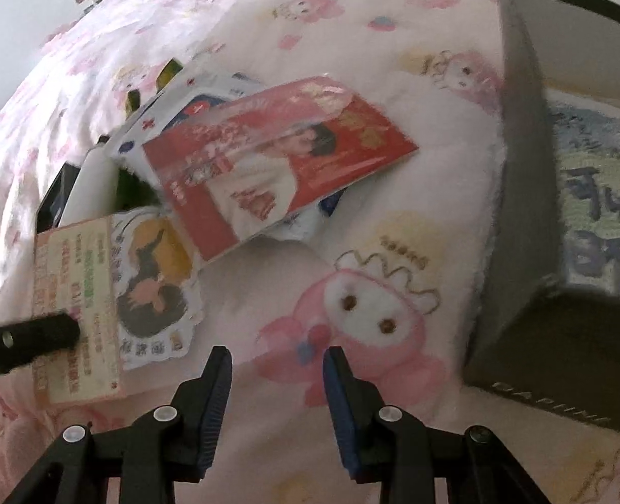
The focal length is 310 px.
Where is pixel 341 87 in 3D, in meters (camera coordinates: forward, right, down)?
(0.191, 0.024, -0.111)

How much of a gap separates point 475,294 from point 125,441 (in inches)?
5.76

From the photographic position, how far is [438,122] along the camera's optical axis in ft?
0.59

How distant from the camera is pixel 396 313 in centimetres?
13.0

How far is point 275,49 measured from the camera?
0.783 feet

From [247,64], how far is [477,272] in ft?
0.78

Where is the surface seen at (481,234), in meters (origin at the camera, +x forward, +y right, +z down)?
(0.141, 0.087, -0.010)

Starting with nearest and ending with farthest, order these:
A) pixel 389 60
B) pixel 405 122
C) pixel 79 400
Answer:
pixel 79 400
pixel 405 122
pixel 389 60

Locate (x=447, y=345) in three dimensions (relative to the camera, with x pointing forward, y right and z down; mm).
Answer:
(123, 61, 39)

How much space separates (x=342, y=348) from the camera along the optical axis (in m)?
0.12

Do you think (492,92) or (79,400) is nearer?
(79,400)

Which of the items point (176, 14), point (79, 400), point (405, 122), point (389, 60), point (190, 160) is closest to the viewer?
point (79, 400)

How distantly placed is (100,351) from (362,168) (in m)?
0.16

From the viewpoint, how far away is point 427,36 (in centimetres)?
22.3

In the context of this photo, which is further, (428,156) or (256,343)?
(428,156)

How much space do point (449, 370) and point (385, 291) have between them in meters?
0.05

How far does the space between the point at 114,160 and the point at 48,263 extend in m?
0.08

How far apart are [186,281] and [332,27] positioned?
0.869 feet

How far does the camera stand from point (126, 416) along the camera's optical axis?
4.95 inches

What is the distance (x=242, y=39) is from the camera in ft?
0.84

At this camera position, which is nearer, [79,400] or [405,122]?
[79,400]

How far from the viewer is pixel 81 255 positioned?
14.0 cm

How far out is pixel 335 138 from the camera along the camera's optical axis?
16.3 cm
